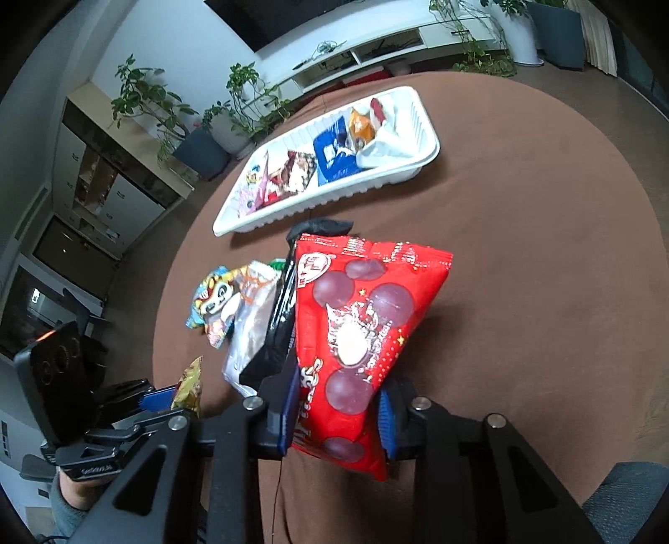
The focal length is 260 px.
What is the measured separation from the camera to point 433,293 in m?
0.093

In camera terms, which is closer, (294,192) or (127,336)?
(294,192)

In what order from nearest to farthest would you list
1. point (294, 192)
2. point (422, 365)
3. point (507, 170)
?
1. point (422, 365)
2. point (507, 170)
3. point (294, 192)

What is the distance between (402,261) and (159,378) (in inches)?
13.50

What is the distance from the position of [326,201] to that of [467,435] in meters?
0.229

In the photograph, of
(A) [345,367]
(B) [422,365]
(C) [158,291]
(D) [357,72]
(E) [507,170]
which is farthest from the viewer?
(C) [158,291]

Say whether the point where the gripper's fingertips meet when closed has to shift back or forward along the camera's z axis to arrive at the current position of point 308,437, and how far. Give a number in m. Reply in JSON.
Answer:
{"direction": "back", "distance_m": 0.039}

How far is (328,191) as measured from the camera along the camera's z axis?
21.8 cm

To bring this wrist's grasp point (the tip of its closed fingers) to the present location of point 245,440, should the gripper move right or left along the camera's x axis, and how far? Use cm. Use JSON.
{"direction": "left", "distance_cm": 2.6}

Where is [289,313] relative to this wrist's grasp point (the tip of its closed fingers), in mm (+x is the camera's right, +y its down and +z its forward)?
(-26, -25, 6)

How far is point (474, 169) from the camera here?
0.179m

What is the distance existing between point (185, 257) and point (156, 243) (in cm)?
280.5

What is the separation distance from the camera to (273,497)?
0.448ft

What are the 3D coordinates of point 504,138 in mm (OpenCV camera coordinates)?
(163, -148, 176)

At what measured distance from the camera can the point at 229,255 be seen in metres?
0.301

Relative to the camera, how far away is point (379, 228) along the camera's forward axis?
199mm

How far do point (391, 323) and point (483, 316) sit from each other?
79 mm

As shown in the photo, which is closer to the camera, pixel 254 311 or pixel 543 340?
pixel 543 340

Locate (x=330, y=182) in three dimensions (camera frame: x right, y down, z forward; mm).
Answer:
(-6, -106, 235)

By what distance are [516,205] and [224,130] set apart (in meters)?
2.286

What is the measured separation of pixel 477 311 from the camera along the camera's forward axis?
0.443 ft

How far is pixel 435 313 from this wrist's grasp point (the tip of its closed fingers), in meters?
0.066

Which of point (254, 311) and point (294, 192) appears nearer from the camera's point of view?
point (254, 311)

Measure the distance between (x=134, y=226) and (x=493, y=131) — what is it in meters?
4.355

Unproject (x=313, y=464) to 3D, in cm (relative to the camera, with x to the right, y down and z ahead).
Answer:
(-1.5, 11.1, 13.8)

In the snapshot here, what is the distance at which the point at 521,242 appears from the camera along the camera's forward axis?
0.445 feet

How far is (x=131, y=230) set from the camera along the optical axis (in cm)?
304.2
